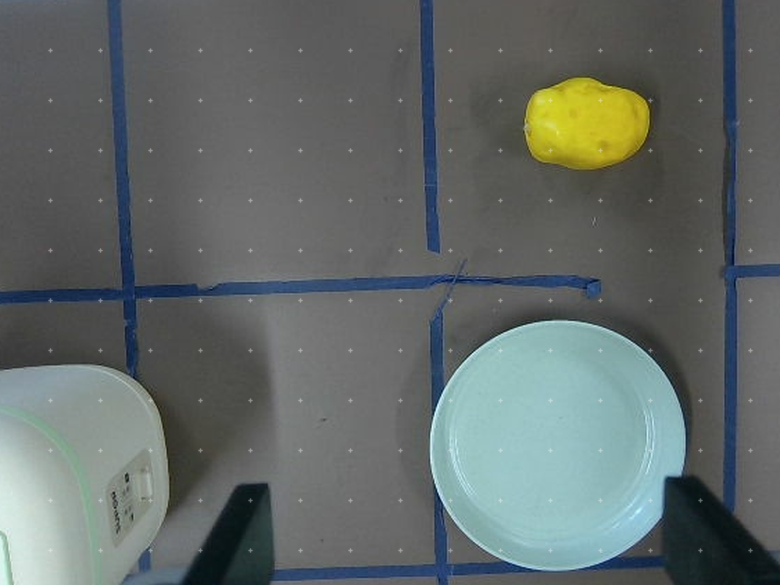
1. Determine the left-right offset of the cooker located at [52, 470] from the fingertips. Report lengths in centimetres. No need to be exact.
22 to the left
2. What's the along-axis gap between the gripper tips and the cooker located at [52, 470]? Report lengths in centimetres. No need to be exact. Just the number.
19
